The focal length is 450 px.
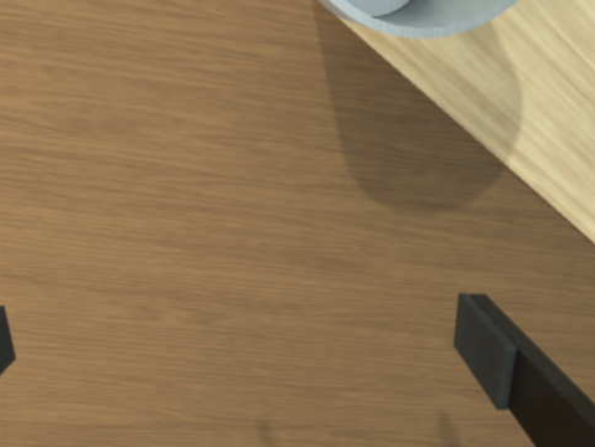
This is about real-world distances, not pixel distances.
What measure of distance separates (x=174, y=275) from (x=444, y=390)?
0.597ft

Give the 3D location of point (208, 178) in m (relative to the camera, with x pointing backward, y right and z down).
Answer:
(-0.236, -0.046, -0.024)

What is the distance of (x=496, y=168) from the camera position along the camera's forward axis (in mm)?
245

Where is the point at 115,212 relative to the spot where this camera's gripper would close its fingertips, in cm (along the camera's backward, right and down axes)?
(-13.9, -8.3, -2.8)

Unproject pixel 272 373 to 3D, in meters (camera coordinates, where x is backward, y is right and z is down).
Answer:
(-0.274, -0.015, 0.090)

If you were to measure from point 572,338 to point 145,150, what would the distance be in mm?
274

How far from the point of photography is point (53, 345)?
25.9cm

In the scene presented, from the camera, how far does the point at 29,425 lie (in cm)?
27.4

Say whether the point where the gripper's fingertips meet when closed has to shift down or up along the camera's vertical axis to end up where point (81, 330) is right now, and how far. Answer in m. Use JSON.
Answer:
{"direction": "down", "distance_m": 0.039}

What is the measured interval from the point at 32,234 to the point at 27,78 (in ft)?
0.26

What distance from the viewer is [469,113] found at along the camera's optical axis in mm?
232

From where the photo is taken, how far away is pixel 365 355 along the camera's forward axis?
0.900ft

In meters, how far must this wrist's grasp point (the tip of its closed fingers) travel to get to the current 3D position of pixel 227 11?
0.17

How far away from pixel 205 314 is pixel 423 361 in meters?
0.14

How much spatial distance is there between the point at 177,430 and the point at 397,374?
0.463 ft

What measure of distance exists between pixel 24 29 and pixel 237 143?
0.363ft

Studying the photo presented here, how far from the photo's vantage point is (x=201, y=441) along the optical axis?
28.5 centimetres

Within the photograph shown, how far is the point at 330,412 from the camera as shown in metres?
0.28

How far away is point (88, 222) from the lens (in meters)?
0.24

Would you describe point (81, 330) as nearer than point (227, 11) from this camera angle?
No

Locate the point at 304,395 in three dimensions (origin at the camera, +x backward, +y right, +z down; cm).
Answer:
(-28.0, 0.4, 10.6)

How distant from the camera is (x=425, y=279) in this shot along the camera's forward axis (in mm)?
262
